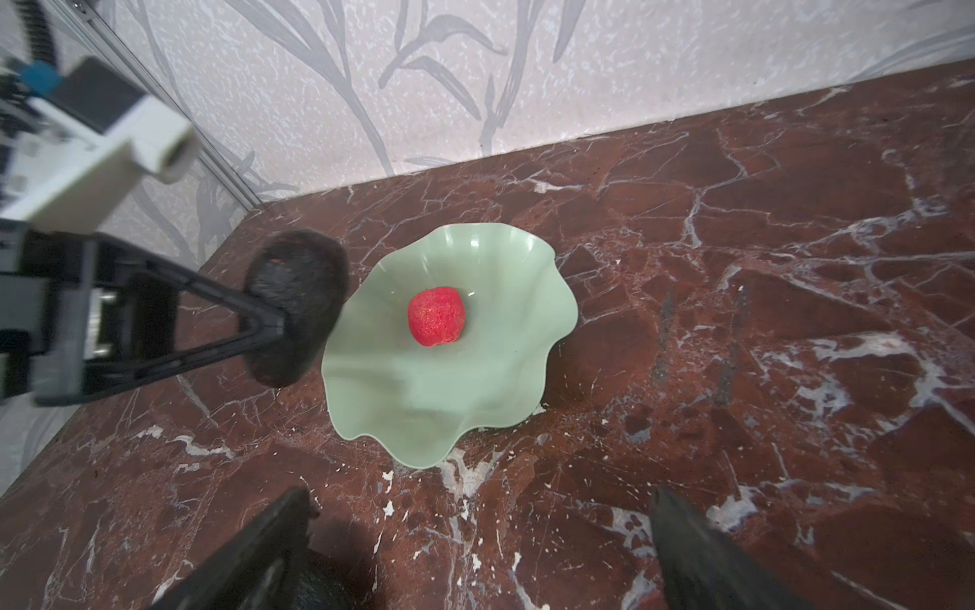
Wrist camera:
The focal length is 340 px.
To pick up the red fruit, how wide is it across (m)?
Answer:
0.055 meters
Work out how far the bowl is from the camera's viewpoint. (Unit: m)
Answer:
0.327 meters
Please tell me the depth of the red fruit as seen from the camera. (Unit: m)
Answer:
0.320 meters
